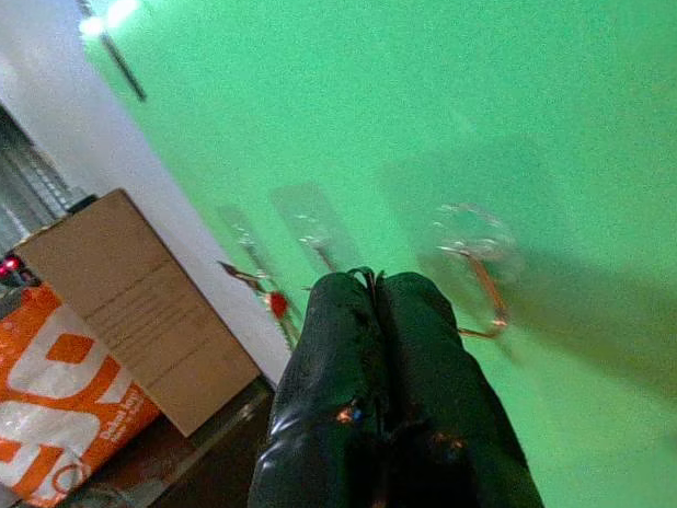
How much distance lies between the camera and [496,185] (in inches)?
3.90

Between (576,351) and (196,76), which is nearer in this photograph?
(576,351)

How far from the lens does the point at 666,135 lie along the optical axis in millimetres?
68

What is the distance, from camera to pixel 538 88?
78 mm

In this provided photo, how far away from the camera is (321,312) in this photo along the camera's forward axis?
8.1 cm

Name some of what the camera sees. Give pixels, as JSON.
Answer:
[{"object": "clear hook", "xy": [467, 232]}, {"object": "thin copper-coloured ring", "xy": [490, 291]}]

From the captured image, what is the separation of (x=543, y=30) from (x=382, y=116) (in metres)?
0.047

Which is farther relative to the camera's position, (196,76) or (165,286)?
(165,286)

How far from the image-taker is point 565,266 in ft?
0.322

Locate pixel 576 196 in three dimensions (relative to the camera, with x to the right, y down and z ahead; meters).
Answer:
(0.046, -0.011, 0.086)

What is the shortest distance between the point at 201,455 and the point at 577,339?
2.362ft

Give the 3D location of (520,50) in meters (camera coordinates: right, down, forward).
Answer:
(0.032, -0.035, 0.076)

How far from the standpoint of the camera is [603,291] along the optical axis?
0.094 metres

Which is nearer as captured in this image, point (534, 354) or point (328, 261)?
point (534, 354)

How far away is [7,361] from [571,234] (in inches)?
35.63

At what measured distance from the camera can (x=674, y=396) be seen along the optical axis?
3.80 inches

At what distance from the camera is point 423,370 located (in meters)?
0.068

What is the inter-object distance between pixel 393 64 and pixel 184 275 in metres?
0.679
